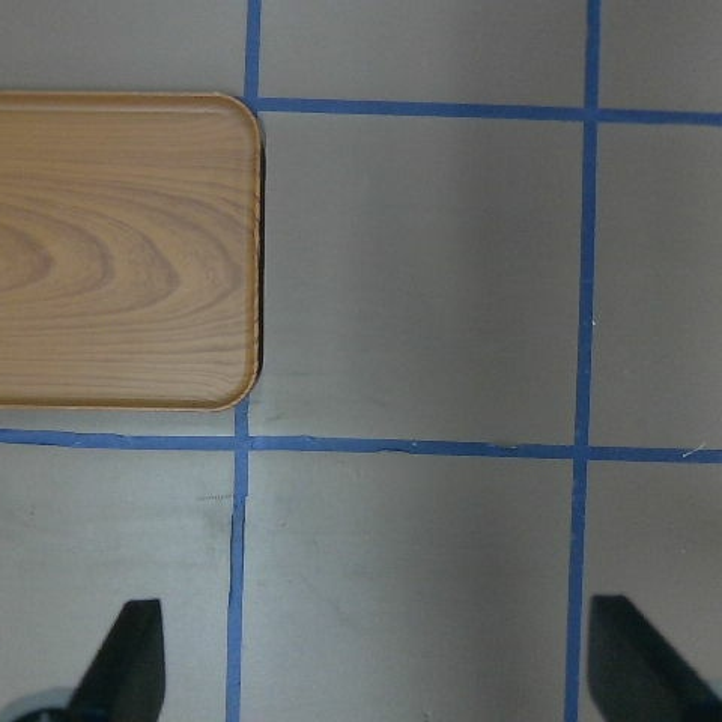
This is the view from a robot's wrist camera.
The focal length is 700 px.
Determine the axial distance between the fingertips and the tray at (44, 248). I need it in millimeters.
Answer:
About 349 millimeters along the axis.
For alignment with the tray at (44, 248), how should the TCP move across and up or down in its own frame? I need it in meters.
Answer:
It's 0.207 meters left and 0.103 meters up.
